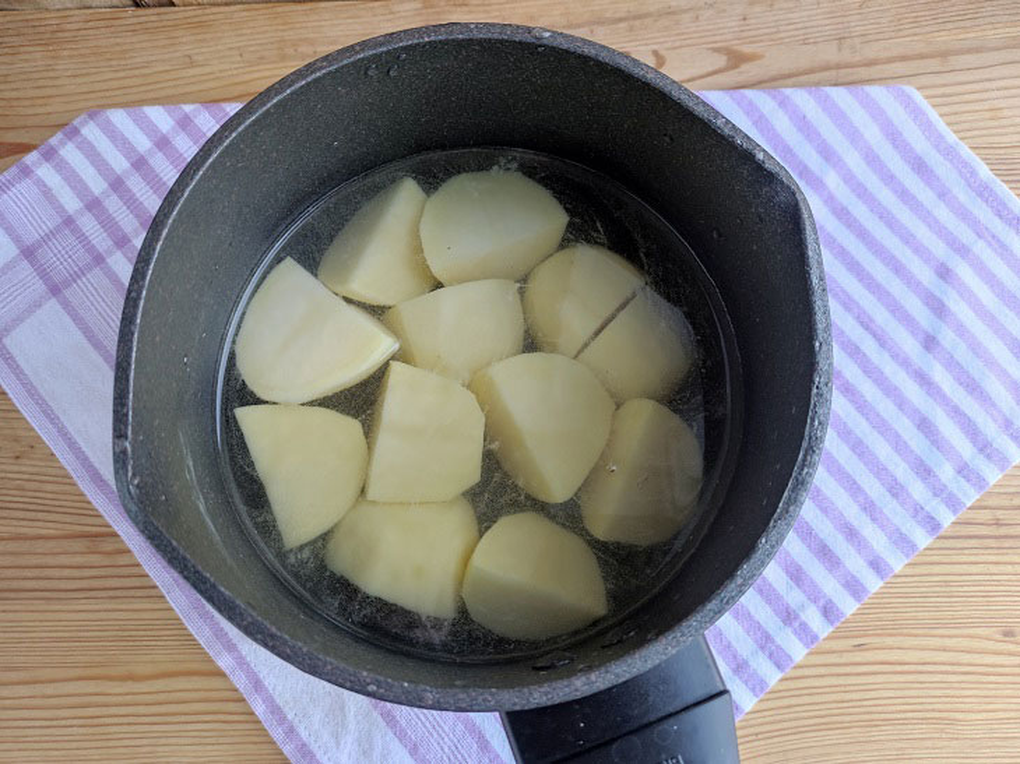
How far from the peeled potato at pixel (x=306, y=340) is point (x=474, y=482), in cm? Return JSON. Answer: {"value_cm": 6.5}
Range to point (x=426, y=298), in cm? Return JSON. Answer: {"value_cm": 37.3}
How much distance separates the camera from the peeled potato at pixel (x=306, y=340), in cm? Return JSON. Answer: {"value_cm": 37.1}
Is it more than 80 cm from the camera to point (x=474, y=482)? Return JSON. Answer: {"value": false}
